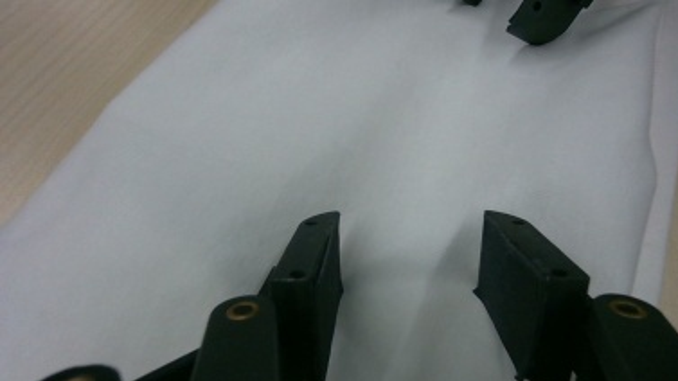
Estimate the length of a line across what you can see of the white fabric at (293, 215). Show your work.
Real size ≈ 20.3 cm
Endpoints: (20, 215), (668, 215)
Size in pixels = 668 - 20 = 648 px
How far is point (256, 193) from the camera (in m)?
0.11
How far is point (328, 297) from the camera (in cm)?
8.2
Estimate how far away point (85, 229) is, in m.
0.11
